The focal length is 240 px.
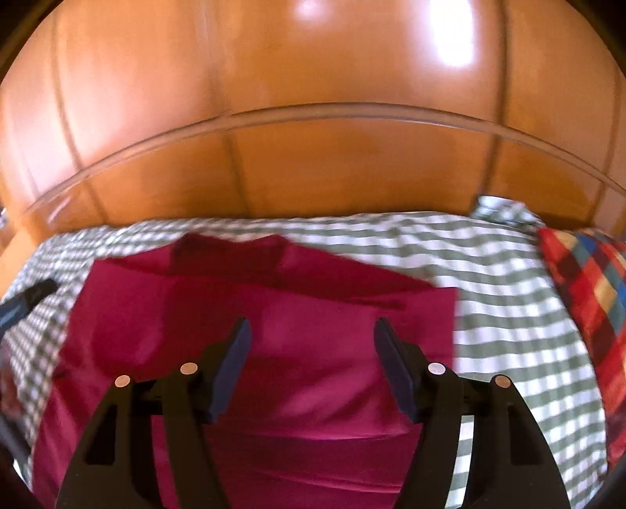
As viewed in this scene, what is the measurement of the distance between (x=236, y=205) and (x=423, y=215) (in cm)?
27.7

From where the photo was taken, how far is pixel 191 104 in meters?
0.250

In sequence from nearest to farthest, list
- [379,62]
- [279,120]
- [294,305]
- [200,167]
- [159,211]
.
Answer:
[294,305] < [379,62] < [279,120] < [200,167] < [159,211]

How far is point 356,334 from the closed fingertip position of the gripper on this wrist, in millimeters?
36

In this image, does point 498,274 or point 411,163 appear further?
point 411,163

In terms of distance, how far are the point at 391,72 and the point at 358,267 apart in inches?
9.14

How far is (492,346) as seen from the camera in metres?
0.154

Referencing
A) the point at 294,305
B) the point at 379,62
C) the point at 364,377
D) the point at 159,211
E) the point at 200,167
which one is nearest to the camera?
the point at 364,377

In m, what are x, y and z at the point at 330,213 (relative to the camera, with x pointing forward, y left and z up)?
(0.360, -0.025, 0.074)

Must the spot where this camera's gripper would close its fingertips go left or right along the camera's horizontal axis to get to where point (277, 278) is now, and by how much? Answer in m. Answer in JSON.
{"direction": "left", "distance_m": 0.032}

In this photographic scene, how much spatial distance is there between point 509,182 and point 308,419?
41.1cm

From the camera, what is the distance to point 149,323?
16.4 cm

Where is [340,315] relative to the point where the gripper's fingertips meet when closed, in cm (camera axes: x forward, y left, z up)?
(3.1, -1.6, 0.1)

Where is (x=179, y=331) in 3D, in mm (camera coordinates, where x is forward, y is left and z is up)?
(162, 104, -53)

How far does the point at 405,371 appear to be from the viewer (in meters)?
0.073

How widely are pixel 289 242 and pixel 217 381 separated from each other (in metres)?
0.169

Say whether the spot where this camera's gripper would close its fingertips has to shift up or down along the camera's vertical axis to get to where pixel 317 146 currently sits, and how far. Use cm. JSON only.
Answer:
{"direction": "up", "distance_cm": 18.8}

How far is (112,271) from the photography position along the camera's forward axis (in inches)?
7.97

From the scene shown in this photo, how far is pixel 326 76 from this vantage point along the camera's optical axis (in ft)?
0.730

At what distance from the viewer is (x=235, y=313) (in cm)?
16.6

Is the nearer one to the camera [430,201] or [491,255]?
[491,255]

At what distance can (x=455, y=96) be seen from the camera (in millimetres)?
211

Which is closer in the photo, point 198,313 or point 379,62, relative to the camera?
point 198,313

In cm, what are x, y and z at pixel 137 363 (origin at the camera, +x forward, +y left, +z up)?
(14.5, 14.3, -8.1)

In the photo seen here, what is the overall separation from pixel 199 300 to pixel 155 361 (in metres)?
0.063

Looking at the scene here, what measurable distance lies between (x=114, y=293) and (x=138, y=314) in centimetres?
5.1

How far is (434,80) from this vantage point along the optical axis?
0.664 ft
